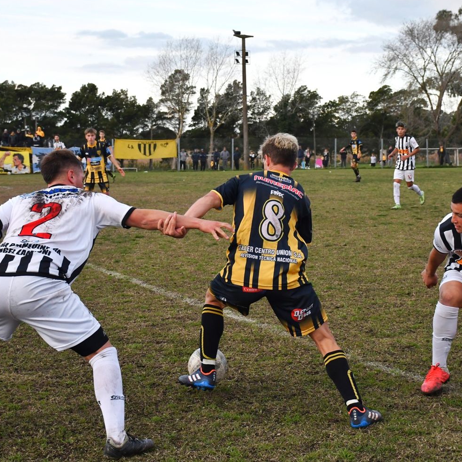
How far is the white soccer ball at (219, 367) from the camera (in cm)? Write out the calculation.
Edges: (187, 365), (227, 365)
True size ≈ 27.8 cm
Size in pixels = 227 - 187 = 40 px
Focal length ≈ 630 px
Depth = focal length · true size / size in pixels = 630 · 27.8 / 40 = 437.9 cm
